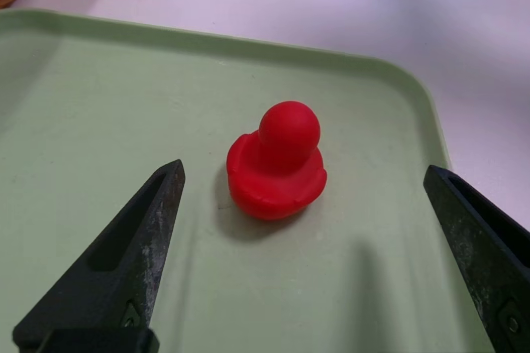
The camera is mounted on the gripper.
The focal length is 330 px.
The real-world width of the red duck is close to 1.7 inches.
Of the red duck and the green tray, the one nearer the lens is the red duck.
